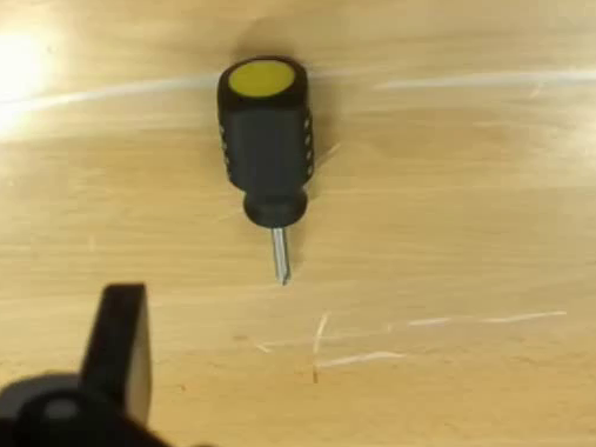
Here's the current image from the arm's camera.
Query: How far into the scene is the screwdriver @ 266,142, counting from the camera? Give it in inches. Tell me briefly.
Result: From where the picture was taken, the screwdriver @ 266,142 is about 11.0 inches away.
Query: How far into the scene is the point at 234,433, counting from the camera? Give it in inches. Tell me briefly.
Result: From where the picture was taken, the point at 234,433 is about 16.4 inches away.
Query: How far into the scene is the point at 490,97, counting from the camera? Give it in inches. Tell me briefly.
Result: From where the picture was taken, the point at 490,97 is about 11.6 inches away.
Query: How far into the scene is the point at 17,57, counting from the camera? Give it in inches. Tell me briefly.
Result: From where the picture was taken, the point at 17,57 is about 11.7 inches away.
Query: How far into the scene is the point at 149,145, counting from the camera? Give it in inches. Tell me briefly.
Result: From where the picture was taken, the point at 149,145 is about 12.4 inches away.
